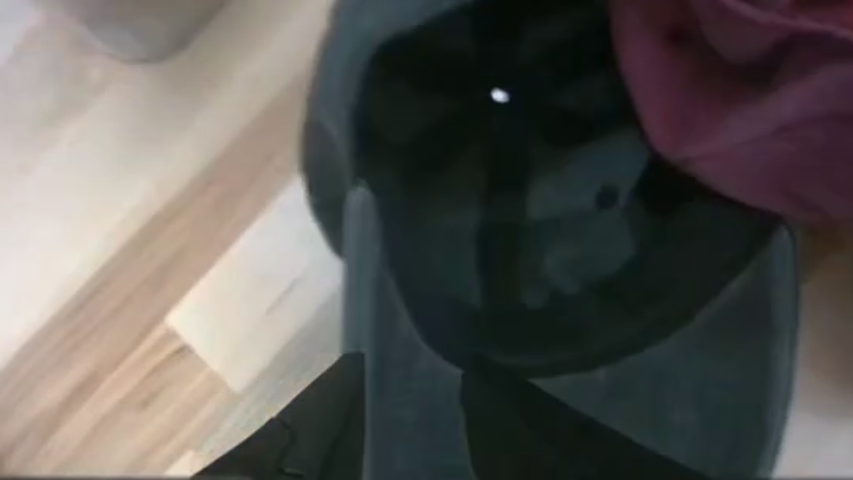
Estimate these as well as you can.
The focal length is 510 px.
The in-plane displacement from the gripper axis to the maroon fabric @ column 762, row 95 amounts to 10.0 centimetres right and 5.8 centimetres up.
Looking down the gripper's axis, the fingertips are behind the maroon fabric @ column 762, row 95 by 5.7 centimetres.
